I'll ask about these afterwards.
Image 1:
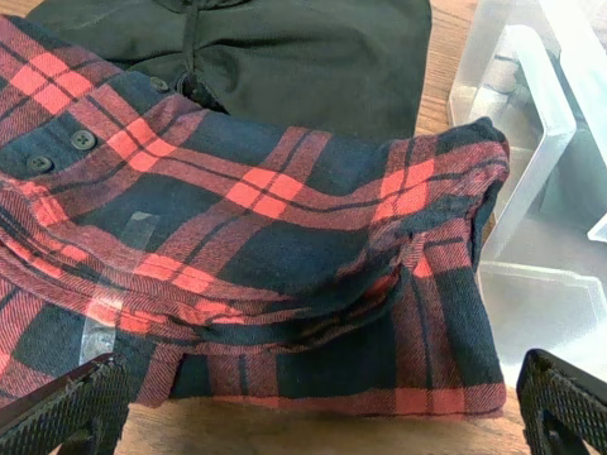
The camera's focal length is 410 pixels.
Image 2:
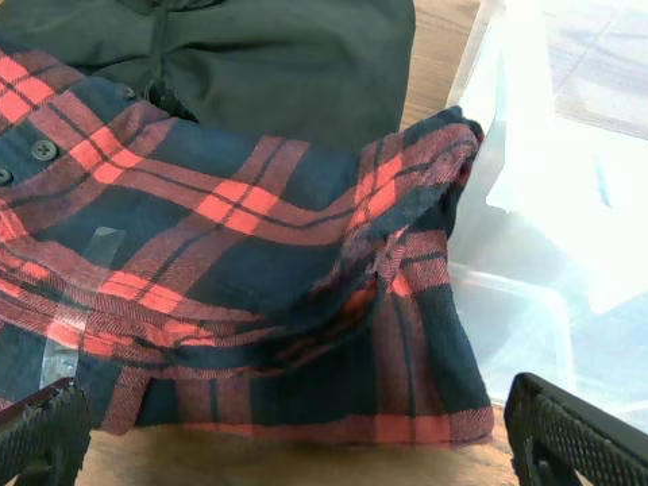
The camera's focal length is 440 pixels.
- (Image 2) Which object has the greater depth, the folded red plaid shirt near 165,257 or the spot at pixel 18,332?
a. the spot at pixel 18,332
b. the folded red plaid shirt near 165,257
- b. the folded red plaid shirt near 165,257
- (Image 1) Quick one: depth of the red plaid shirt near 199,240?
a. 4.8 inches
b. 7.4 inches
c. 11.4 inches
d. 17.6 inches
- b. 7.4 inches
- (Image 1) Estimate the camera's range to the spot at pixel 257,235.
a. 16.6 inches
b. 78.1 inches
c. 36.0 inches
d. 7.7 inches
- d. 7.7 inches
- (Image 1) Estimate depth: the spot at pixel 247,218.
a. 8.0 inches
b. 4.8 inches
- a. 8.0 inches
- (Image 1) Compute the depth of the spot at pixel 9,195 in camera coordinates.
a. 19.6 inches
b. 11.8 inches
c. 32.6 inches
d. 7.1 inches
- d. 7.1 inches
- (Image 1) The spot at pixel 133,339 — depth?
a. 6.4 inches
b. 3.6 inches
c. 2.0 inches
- a. 6.4 inches
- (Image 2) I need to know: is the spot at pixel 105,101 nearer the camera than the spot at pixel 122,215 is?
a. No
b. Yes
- a. No
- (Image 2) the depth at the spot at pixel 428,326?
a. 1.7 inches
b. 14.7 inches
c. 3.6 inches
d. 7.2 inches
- d. 7.2 inches
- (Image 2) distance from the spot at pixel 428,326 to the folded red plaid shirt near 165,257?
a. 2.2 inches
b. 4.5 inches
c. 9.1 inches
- b. 4.5 inches
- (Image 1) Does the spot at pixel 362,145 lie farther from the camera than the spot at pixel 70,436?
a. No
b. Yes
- b. Yes
